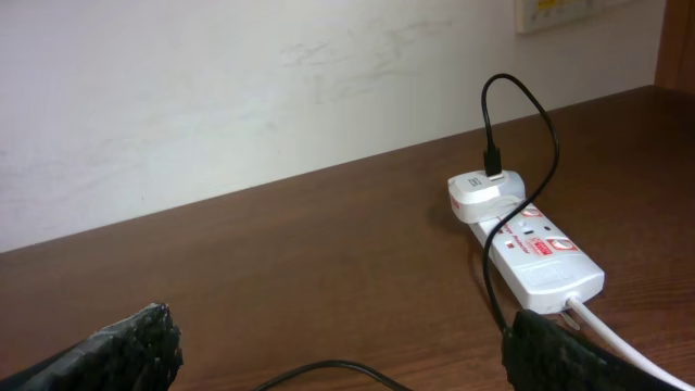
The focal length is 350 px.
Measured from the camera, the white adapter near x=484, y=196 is 34 cm away.
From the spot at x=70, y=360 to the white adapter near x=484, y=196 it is 34 cm.
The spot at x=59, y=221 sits 64 cm from the camera.
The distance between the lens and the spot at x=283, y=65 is 55 cm.
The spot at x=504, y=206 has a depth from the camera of 35 cm.
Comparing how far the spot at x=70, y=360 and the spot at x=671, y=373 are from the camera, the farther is the spot at x=671, y=373.
